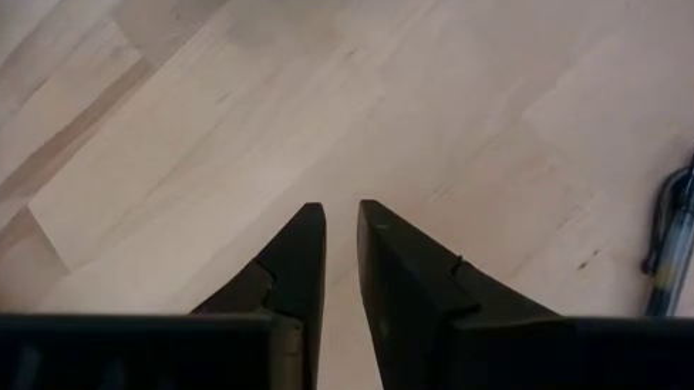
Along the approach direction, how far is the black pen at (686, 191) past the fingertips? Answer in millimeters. 63mm along the approach axis.
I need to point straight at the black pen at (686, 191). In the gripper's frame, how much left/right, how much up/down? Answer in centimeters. Move the gripper 14.3cm right and 2.1cm down.
